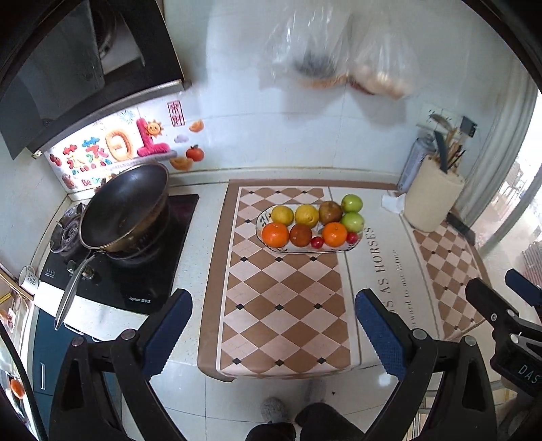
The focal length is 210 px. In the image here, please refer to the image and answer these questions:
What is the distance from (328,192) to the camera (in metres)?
0.643

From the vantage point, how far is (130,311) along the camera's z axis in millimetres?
396

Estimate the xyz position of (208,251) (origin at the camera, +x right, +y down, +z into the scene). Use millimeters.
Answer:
(-164, 54, 512)

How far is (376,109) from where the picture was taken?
1.549ft

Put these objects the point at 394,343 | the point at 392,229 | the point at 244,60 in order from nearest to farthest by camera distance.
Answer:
the point at 394,343 < the point at 244,60 < the point at 392,229

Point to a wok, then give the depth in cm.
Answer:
(125,207), 52.5 cm

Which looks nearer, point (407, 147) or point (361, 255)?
point (361, 255)

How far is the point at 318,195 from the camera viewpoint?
2.080 ft

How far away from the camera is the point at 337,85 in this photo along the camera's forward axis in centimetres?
40.3

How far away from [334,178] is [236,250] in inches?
16.21

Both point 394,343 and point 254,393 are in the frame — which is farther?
point 254,393

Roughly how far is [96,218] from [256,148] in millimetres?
543

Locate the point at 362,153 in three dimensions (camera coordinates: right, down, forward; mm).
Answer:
(295, -250, 603)

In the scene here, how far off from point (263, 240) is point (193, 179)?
369 millimetres

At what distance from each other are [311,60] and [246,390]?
132.5cm

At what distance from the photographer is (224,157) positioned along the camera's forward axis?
622mm

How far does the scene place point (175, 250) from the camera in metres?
0.507

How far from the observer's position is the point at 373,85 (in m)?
0.353
